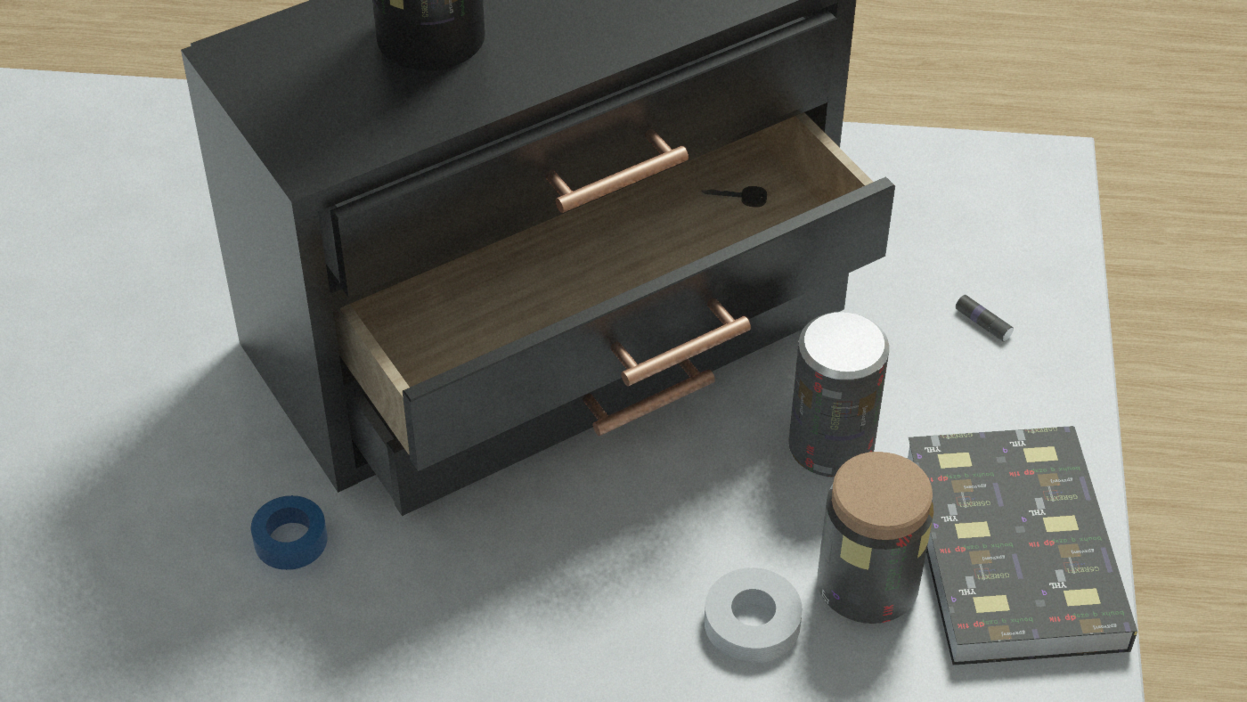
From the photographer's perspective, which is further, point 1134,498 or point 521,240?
point 1134,498

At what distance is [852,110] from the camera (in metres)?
3.12

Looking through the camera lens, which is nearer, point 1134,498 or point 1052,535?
point 1052,535

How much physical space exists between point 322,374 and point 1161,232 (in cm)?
179.6

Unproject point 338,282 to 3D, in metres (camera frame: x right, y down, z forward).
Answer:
(-0.196, -0.047, 1.420)

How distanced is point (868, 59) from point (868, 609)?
6.118ft

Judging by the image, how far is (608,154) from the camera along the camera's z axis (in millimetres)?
1455

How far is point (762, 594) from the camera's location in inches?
58.41

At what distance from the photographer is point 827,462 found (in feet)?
5.10

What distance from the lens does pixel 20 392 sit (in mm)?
1627

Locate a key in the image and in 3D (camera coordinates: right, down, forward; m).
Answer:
[746,195], at (0.096, -0.121, 1.608)

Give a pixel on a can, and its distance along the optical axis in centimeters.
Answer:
(837,391), 149.4 centimeters

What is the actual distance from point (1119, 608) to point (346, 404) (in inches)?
22.90

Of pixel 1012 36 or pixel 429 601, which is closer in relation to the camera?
pixel 429 601

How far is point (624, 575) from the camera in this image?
1511 mm

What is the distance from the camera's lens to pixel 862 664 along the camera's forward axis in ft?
4.79

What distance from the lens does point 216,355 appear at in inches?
65.09

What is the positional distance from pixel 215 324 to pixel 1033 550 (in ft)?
2.21

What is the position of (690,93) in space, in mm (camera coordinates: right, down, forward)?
(48, -182, 1460)
